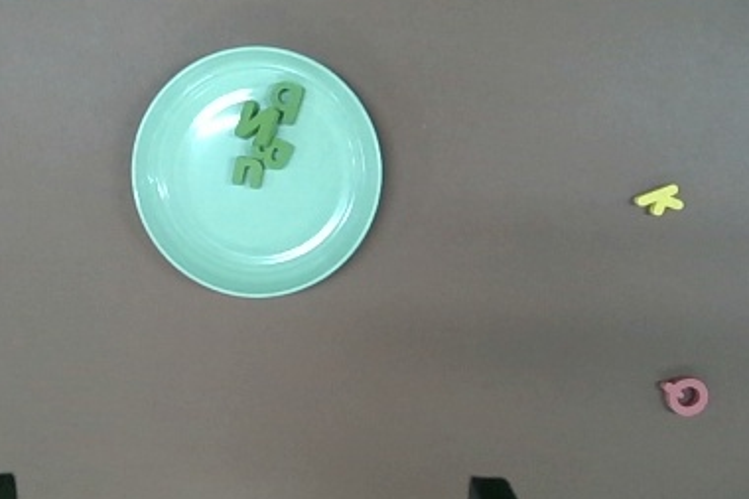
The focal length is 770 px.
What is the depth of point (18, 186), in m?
0.643
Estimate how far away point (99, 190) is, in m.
0.641
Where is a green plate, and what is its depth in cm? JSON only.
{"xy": [255, 243], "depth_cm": 63.9}
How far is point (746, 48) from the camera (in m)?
0.608
